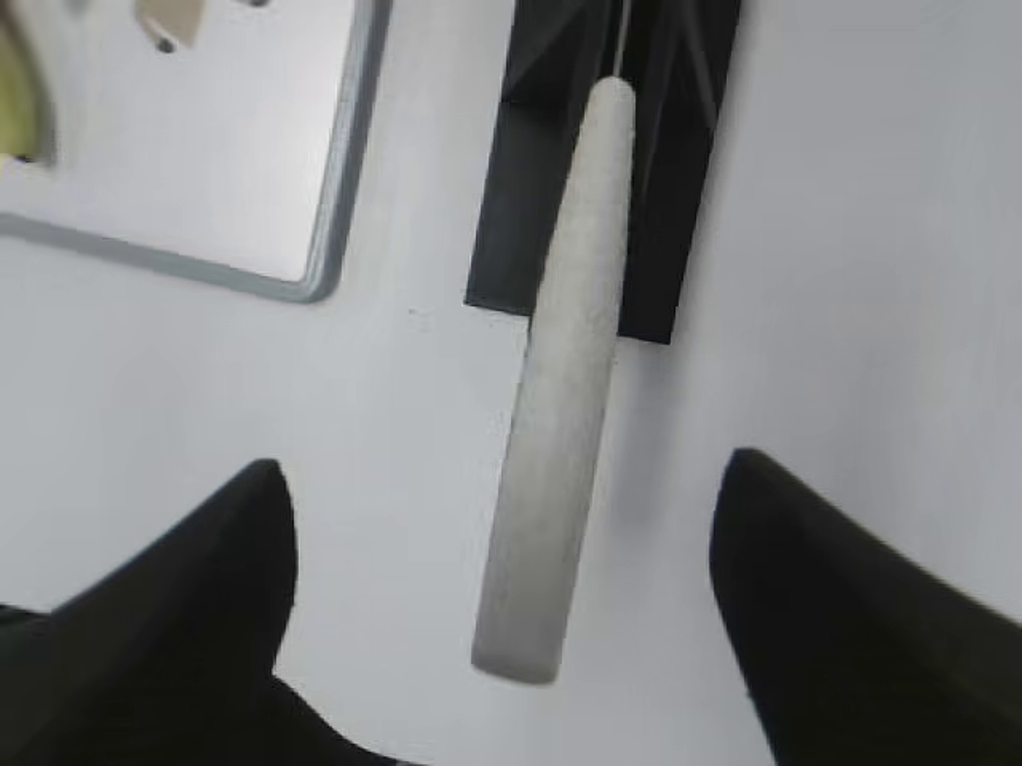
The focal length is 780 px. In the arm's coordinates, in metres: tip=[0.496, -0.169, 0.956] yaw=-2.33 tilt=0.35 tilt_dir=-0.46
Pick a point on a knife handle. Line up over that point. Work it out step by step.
Knife handle: at (566, 385)
Where the gripper would land: (522, 461)
Offset right in the image ≈ 0.009 m
Offset up in the image ≈ 0.015 m
Image right, in the arm's axes = (cos(yaw), sin(yaw)) = (cos(-2.33), sin(-2.33)) = (-0.688, -0.725)
Image up, in the arm's axes = (-sin(yaw), cos(yaw)) = (0.725, -0.688)
Move = offset right · image right + offset up · image up = 0.009 · (-0.688, -0.725) + 0.015 · (0.725, -0.688) = (0.005, -0.017) m
Target = tip + move = (0.496, -0.169) + (0.005, -0.017) = (0.501, -0.186) m
Distance to move = √(0.005² + (-0.017)²) = 0.018 m
Lined up to begin with (within 0.02 m)? 0.018 < 0.02, so yes
